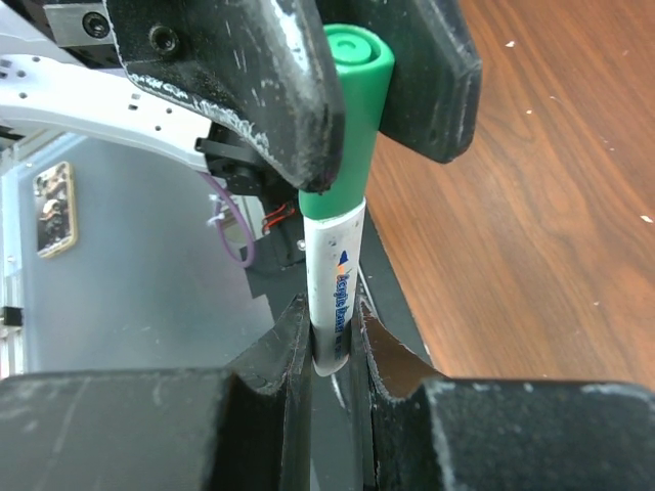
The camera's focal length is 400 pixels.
The photo places point (423, 319) at a depth of 15.8 inches.
The photo places point (532, 78) at a depth of 16.6 inches.
The photo places point (216, 362) at a depth of 18.4 inches.
The photo places point (350, 307) at a depth of 4.4 inches.
The photo places point (221, 34) at a depth of 2.7 inches.
